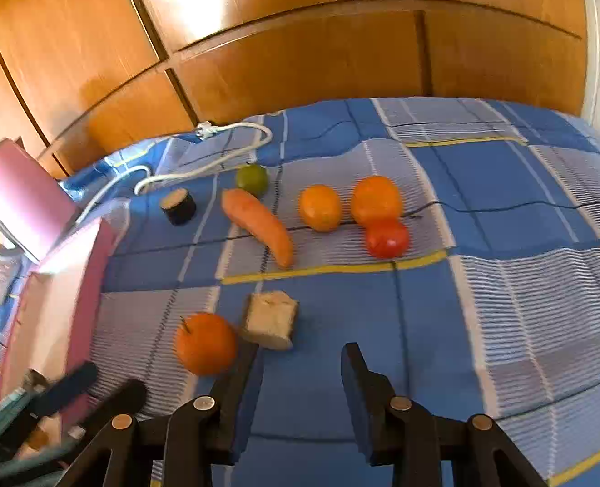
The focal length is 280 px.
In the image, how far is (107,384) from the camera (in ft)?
0.53

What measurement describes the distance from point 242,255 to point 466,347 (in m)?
0.17

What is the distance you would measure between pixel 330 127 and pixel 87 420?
352 millimetres

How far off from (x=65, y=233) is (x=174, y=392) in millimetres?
412

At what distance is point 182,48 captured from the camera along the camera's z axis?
0.34 metres

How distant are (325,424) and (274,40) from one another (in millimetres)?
451

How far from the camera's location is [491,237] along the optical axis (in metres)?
0.17

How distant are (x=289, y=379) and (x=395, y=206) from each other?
0.13 meters

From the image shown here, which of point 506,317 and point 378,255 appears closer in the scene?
point 506,317

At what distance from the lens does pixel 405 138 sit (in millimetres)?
278

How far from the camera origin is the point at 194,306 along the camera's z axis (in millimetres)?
197

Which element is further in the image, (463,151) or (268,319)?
(463,151)

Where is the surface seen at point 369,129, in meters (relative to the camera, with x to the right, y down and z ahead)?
(0.080, -0.135, 0.302)

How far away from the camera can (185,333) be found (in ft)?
0.47

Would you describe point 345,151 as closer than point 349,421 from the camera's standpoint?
No

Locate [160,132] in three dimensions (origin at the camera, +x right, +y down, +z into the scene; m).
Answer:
(-0.254, -0.211, 0.441)

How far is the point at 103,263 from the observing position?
25.9 cm

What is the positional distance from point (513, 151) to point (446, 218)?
0.507 feet

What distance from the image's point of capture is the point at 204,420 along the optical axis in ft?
0.21

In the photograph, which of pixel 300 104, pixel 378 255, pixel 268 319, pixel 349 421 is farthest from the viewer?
pixel 300 104

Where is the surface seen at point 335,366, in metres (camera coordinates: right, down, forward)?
(0.020, 0.067, 0.140)

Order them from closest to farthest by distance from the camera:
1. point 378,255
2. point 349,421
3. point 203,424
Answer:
point 203,424 → point 349,421 → point 378,255

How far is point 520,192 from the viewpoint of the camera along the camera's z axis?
0.19 metres
